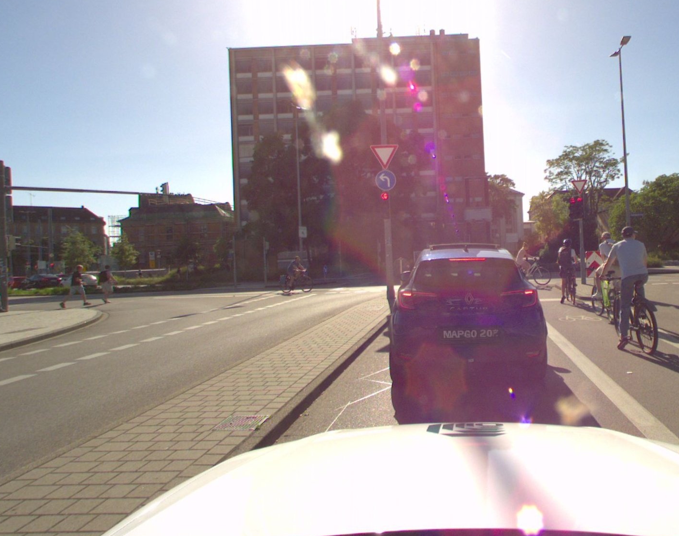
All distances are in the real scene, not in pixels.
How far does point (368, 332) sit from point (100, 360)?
421 centimetres

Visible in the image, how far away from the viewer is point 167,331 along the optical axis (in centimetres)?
1164

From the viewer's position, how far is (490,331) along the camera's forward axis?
15.6 feet

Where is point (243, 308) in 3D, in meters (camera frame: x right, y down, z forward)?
(-2.75, 1.23, 15.82)

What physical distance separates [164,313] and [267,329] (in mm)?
7381

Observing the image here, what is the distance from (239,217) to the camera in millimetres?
85947

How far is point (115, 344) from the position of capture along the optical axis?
1044 cm

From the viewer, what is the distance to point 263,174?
5522 centimetres

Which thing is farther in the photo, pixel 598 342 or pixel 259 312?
pixel 259 312

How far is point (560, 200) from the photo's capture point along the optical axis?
65.5 meters

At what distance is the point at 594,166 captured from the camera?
56.7 meters

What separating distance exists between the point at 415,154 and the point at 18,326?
4508 centimetres

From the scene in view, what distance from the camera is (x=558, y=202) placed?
234 ft

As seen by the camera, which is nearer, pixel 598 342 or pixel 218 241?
pixel 598 342

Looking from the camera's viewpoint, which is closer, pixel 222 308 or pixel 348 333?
pixel 348 333

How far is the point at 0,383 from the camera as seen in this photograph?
7761mm

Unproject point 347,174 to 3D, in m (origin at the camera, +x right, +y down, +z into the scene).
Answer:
(1.22, -10.06, 52.02)

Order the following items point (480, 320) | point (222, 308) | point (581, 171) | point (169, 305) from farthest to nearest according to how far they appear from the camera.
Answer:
point (581, 171) > point (169, 305) > point (222, 308) > point (480, 320)

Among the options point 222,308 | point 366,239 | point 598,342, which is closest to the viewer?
point 598,342

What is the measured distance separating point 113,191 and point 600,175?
2212 inches

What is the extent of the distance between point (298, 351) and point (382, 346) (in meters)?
1.33

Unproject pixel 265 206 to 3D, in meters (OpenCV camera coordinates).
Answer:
(-7.73, -6.99, 56.70)

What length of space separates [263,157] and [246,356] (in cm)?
4872
